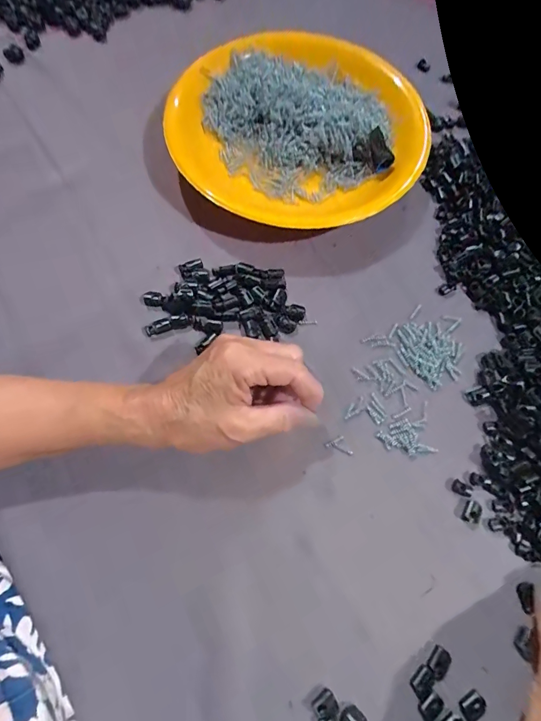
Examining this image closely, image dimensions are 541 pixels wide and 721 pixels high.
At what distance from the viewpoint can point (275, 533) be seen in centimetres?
27.6

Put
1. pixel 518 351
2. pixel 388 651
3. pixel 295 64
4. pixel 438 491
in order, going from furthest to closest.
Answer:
pixel 295 64 → pixel 518 351 → pixel 438 491 → pixel 388 651

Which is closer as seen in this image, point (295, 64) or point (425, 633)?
point (425, 633)

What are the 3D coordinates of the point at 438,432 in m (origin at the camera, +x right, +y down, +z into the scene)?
(0.133, 0.057, 0.316)

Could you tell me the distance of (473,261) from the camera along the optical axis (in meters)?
0.364

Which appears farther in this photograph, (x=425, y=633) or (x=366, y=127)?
(x=366, y=127)

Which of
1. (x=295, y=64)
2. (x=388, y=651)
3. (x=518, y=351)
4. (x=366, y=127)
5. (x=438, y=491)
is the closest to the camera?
(x=388, y=651)

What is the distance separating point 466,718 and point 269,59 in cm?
57.8

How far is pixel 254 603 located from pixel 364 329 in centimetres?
22.4

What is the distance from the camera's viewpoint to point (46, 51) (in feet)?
1.497

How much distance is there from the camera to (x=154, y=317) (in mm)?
339

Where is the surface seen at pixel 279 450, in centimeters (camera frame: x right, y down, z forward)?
(0.7, 6.9, 30.1)

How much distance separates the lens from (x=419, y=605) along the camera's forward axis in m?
0.272

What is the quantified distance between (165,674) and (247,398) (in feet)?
0.569

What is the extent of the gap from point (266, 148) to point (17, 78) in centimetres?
34.5

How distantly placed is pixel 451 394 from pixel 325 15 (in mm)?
695

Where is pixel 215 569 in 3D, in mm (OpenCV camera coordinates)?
(-37, 140, 265)

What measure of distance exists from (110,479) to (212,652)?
0.433 feet

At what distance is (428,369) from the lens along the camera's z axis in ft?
1.090

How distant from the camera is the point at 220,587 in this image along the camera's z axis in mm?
262

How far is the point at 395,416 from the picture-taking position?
318 millimetres

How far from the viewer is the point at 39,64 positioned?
48.9 centimetres

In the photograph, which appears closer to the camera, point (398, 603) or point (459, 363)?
point (398, 603)
